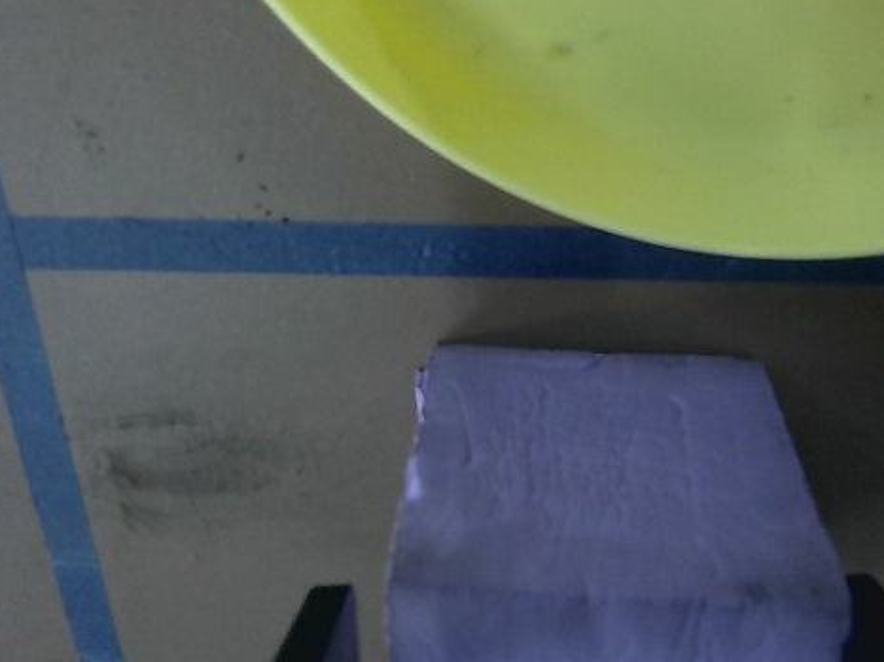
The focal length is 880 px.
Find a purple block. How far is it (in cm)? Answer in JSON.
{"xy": [616, 566], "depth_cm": 11.3}
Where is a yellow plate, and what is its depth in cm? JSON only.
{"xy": [716, 57], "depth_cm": 13.2}
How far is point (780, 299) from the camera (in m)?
0.154
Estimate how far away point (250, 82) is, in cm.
13.8
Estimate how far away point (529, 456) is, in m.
0.132
